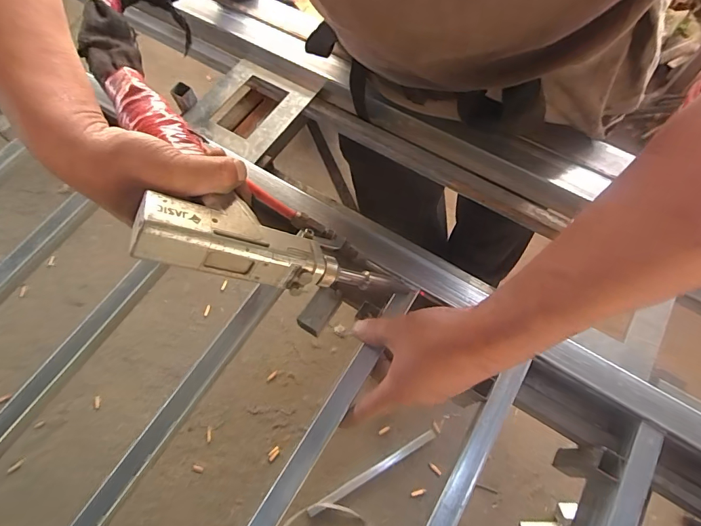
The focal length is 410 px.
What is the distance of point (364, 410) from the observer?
13.75 inches

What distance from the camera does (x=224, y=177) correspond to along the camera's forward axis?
0.302 metres

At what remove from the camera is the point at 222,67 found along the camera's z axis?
0.552 m

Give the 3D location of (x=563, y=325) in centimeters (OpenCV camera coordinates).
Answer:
(12.9, 3.8, 24.8)

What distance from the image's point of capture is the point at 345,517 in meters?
1.007

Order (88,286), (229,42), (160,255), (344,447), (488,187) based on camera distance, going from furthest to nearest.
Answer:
(88,286), (344,447), (229,42), (488,187), (160,255)

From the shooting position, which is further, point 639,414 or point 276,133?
point 276,133

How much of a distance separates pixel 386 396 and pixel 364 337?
63 mm

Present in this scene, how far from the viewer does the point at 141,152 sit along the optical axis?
0.276m

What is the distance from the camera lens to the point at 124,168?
0.889ft

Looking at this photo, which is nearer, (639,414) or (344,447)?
(639,414)

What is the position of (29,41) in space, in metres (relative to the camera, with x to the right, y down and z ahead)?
(-0.208, -0.144, 0.265)

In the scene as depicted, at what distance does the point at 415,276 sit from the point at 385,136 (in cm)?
18.7

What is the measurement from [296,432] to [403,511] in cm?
32.6

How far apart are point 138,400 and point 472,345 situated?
3.569 ft

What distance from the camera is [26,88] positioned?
265mm

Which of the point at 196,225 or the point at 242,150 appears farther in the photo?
the point at 242,150

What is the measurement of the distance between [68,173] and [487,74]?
1.009 ft

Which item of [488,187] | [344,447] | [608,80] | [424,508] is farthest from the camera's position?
[344,447]

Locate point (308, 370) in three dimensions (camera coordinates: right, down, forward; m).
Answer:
(-0.118, 0.300, 1.142)

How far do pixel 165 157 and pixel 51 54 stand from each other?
4.02 inches

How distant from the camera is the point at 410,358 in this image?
0.313m

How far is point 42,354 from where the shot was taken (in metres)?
1.239
